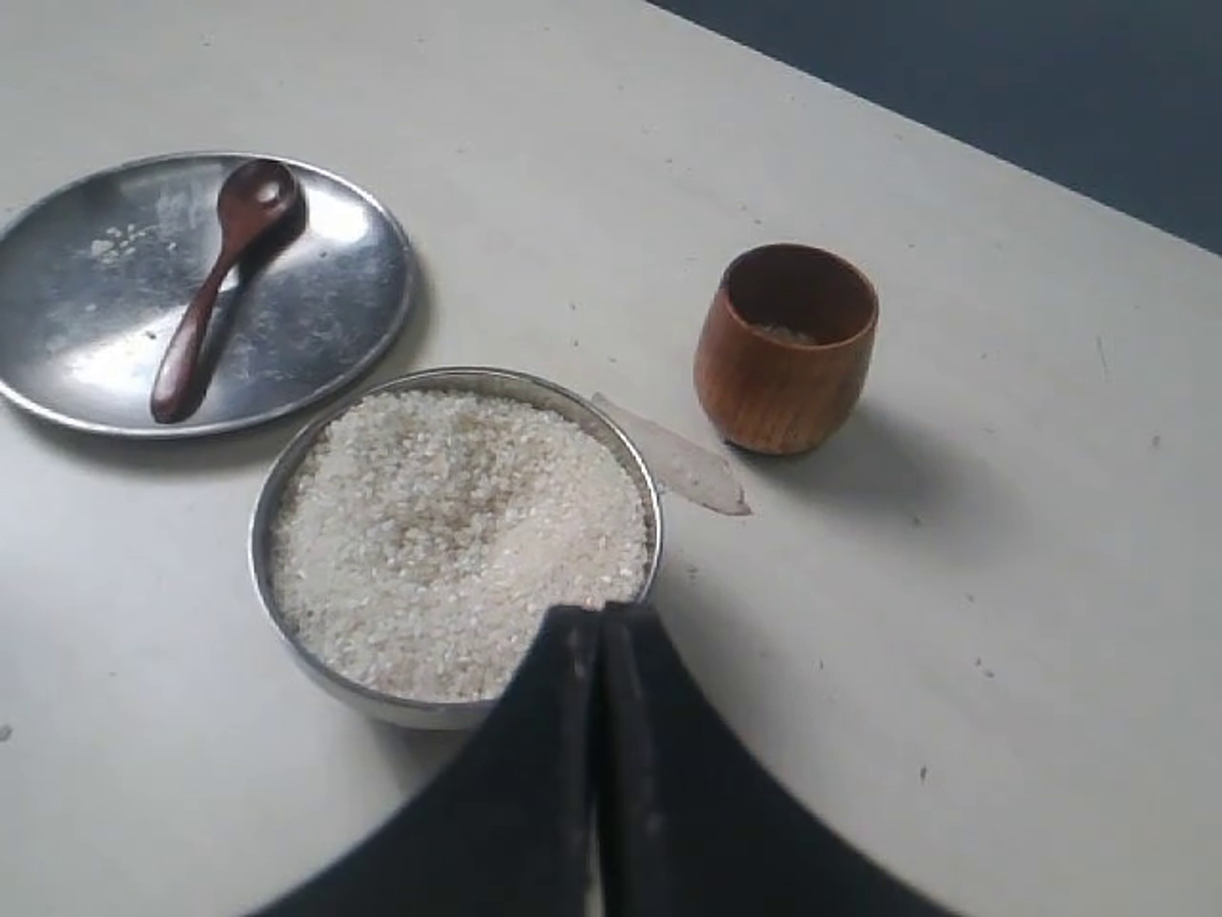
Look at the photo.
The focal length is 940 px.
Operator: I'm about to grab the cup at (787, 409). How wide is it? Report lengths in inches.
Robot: about 2.8in
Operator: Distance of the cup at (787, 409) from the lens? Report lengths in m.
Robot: about 0.394m
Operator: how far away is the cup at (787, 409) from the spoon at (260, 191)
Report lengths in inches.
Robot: about 12.2in
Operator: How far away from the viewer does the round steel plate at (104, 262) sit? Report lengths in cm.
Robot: about 47.6cm
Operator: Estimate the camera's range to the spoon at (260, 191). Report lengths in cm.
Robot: about 50.8cm
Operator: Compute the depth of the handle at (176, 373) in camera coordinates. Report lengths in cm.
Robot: about 42.4cm
